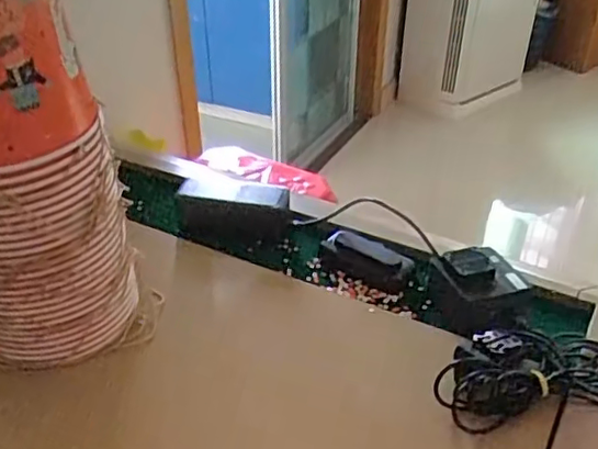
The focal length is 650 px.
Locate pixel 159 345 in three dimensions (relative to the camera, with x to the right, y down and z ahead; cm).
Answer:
(-13.6, 11.8, 61.9)

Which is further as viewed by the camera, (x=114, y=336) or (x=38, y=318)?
(x=114, y=336)

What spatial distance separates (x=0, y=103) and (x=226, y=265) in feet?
1.02

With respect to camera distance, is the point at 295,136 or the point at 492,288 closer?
the point at 492,288

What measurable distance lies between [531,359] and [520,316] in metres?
0.07

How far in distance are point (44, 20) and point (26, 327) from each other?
261 mm

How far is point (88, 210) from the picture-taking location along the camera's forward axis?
534 mm

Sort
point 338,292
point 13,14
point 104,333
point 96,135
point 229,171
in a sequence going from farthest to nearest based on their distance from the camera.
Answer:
point 229,171 > point 338,292 > point 104,333 > point 96,135 > point 13,14

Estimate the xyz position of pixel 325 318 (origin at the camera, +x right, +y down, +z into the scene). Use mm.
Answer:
(27, 97, 657)

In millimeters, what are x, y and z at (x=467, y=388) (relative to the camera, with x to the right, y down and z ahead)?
(145, 141, 550)

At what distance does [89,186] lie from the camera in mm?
531

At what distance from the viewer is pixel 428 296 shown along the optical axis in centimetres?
66.6

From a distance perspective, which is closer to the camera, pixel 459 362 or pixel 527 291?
pixel 459 362

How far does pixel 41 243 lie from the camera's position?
515mm

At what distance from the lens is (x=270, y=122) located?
2847mm

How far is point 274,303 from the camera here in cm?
66.9

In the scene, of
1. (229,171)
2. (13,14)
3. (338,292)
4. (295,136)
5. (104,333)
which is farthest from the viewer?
(295,136)

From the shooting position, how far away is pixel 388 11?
2779 millimetres

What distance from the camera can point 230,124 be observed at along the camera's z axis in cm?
293.9

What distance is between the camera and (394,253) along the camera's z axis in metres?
0.71

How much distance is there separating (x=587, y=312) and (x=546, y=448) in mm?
174

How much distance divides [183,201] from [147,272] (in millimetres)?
104

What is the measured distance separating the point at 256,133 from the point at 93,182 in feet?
8.06
